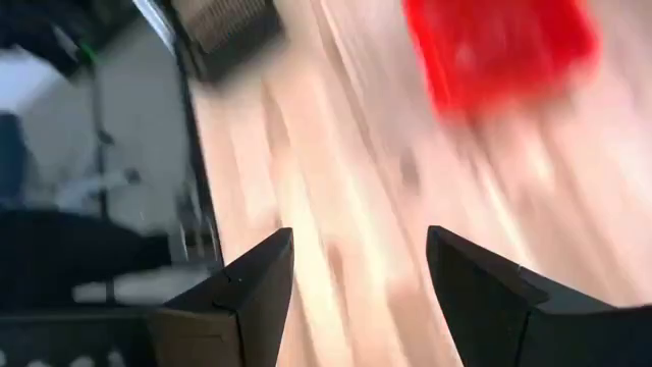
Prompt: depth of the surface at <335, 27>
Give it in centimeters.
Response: It's roughly 39.5 cm from the lens.

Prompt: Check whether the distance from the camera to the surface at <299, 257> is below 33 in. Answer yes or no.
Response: yes

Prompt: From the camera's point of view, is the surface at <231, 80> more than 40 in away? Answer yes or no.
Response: no

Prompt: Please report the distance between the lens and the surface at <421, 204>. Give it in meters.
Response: About 0.315 m from the camera.

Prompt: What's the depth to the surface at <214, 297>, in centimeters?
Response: It's about 6.1 cm away.

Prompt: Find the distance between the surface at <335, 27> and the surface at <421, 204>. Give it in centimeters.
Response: Close to 23.8 cm.

